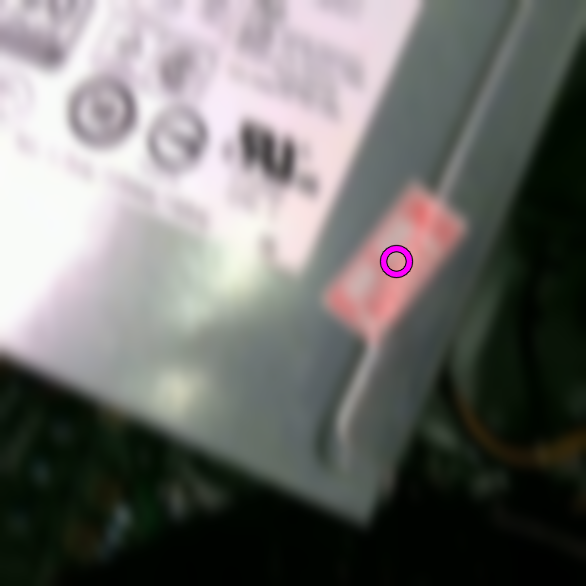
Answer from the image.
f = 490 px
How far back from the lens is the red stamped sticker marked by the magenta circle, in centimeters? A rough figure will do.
5 centimetres
